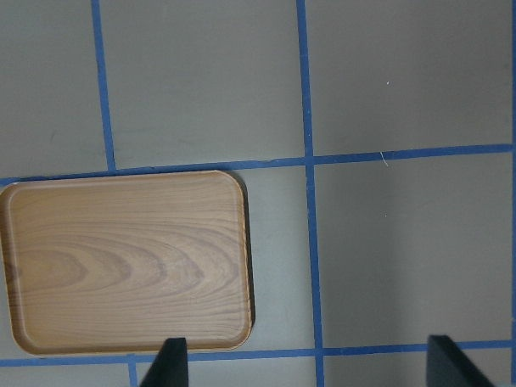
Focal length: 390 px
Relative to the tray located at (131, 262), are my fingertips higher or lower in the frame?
The fingertips are lower in the frame.
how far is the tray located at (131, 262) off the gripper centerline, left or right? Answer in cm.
Roughly 19.6 cm to the left for the tray located at (131, 262).
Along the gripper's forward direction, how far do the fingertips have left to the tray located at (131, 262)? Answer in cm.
Something like 33.3 cm.
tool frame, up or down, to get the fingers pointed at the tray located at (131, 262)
In gripper coordinates, pointing straight at the tray located at (131, 262) requires the gripper to move down.
